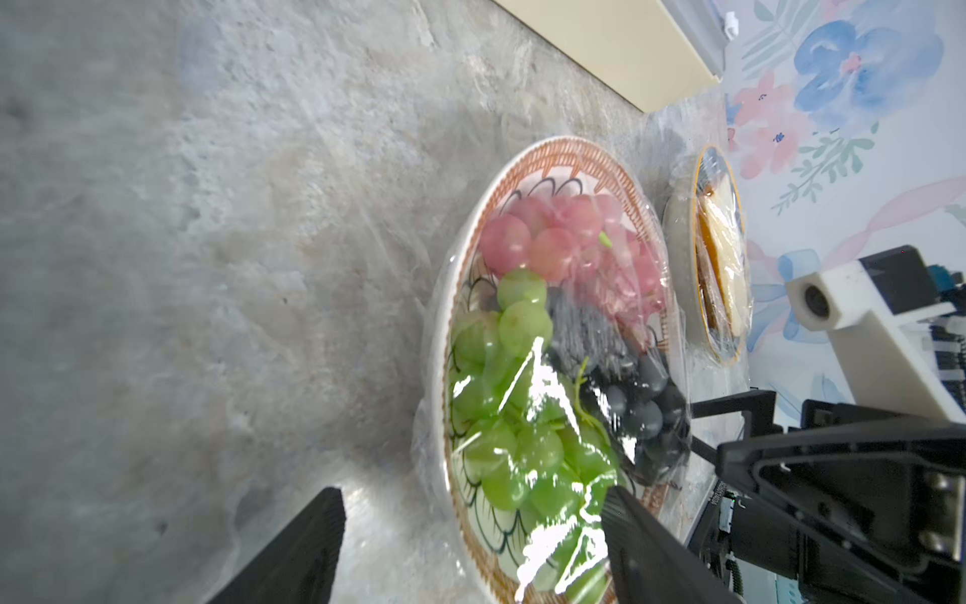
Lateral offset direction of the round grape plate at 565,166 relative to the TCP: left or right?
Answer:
Right, as far as I can tell.
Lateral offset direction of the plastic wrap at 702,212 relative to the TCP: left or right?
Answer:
Right, as far as I can tell.
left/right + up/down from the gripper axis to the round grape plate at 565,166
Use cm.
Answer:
Move 4.0 centimeters right and 7.2 centimeters up.
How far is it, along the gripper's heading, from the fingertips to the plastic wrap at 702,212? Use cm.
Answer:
22.5 centimeters forward.
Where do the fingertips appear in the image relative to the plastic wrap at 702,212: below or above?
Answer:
In the image, the fingertips are below the plastic wrap at 702,212.
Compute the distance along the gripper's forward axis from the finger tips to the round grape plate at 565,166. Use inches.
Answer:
It's 4.0 inches.
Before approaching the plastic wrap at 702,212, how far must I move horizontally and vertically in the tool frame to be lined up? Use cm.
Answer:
Go 19.1 centimeters right and 2.6 centimeters up.
